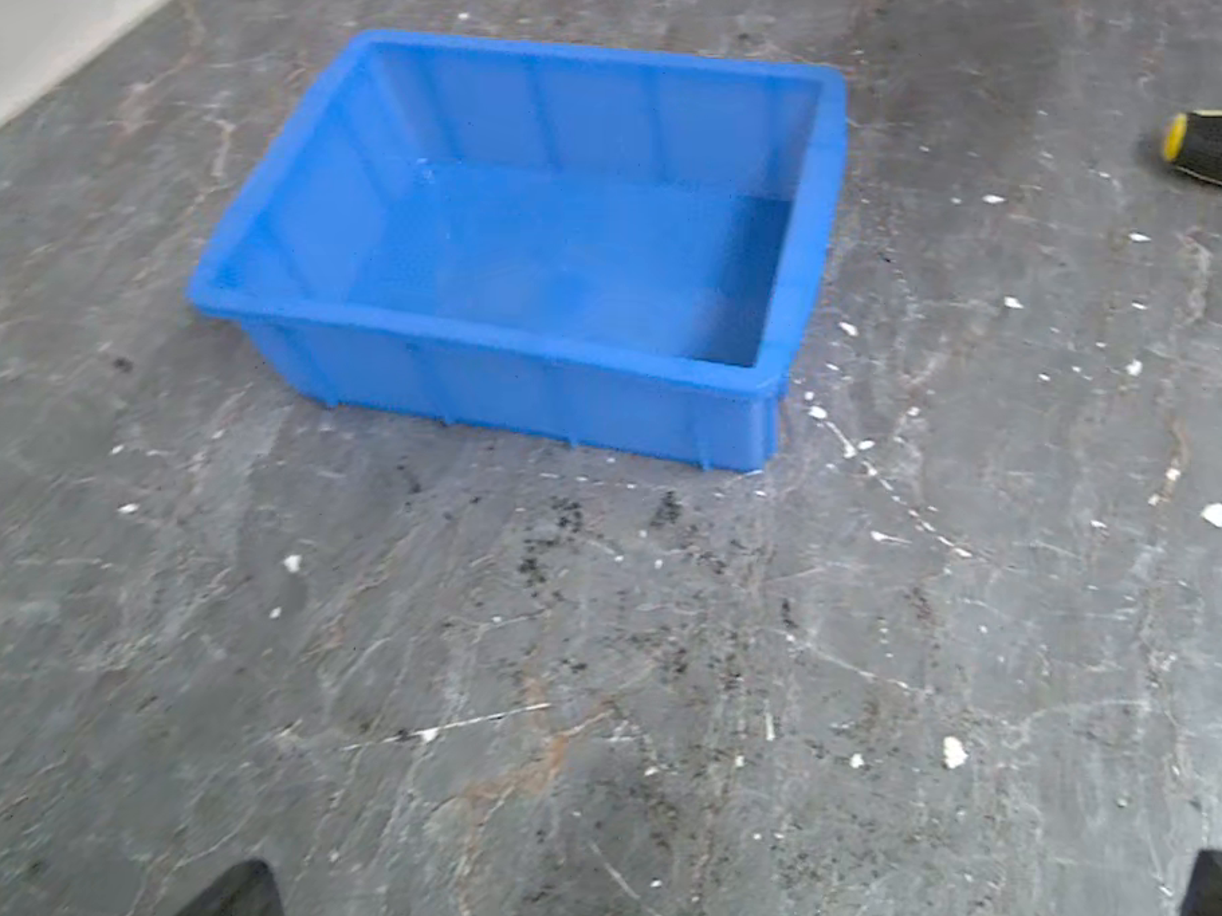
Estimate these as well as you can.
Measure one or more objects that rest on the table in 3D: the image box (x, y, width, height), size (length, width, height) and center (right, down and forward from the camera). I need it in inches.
blue plastic bin: [189, 31, 657, 438]; [8.2, 5.3, 2.4]; [-0.9, -2.8, 13.4] in

